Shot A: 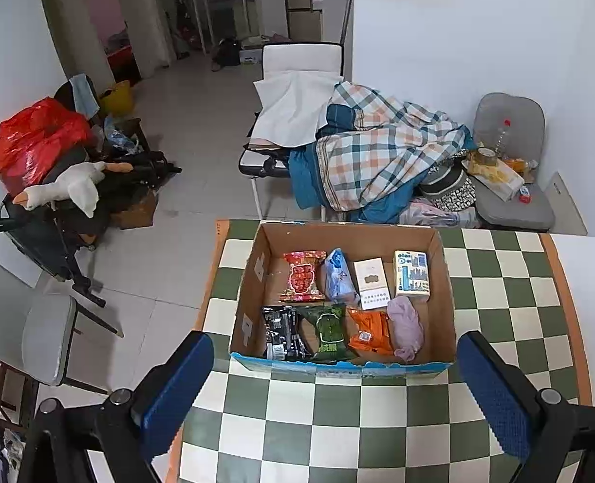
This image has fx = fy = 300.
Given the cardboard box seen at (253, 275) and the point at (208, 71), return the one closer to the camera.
The cardboard box seen at (253, 275).
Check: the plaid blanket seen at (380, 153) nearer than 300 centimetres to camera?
Yes.
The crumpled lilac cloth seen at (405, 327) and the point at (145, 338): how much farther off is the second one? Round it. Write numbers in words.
Eighty-five centimetres.
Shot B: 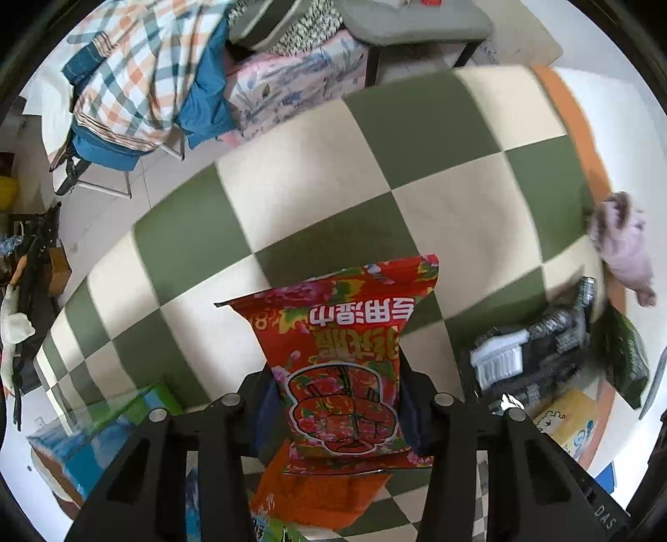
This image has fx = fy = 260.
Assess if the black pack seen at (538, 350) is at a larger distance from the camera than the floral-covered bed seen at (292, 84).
No.
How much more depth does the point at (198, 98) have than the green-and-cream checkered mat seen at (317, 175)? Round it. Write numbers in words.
Twenty-eight centimetres.
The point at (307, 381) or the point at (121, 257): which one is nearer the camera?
The point at (307, 381).
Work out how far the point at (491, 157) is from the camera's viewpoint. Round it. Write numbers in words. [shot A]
One hundred four centimetres.
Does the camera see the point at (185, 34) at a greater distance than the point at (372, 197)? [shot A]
Yes.
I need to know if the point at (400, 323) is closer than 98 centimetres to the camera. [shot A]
Yes.
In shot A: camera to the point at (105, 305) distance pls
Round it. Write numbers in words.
One hundred forty-five centimetres.
